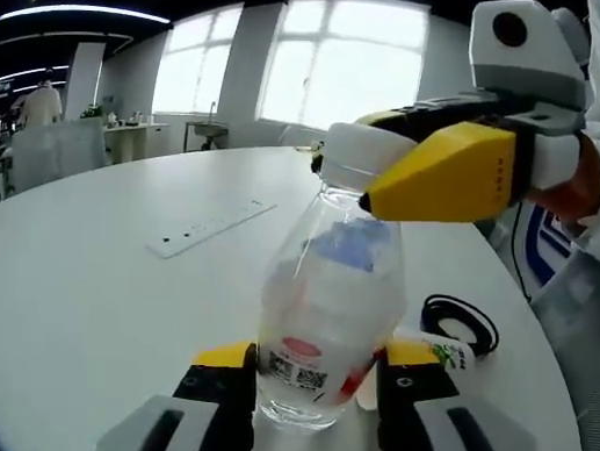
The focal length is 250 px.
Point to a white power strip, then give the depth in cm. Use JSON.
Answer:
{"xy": [211, 228], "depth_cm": 36.9}

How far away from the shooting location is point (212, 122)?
2.92m

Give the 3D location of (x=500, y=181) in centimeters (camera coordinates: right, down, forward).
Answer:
(5.7, -1.4, 5.2)

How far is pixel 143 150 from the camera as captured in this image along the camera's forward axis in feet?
8.68

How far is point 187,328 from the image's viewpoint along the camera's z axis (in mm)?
188

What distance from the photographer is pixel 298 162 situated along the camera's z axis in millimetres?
1134

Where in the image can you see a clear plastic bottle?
[331, 298]

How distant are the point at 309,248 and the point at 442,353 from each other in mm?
139

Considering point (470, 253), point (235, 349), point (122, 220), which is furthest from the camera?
point (470, 253)

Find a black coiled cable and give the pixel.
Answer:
[461, 321]

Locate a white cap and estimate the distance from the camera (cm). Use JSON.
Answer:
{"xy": [359, 150], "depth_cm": 6.8}

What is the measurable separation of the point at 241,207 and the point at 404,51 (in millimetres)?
2546

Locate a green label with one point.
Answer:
(440, 351)

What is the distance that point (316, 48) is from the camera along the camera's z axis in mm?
2251

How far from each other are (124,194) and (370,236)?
54.6 cm

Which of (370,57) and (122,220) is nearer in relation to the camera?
(122,220)

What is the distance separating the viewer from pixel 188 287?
0.24 m

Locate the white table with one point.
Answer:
[78, 298]

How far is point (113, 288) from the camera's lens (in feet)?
0.66

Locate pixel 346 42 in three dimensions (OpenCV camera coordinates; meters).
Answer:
(0.464, -2.018, 2.100)

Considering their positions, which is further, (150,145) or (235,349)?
(150,145)

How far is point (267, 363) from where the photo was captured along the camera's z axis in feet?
0.30

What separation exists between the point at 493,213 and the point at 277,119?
2942 mm
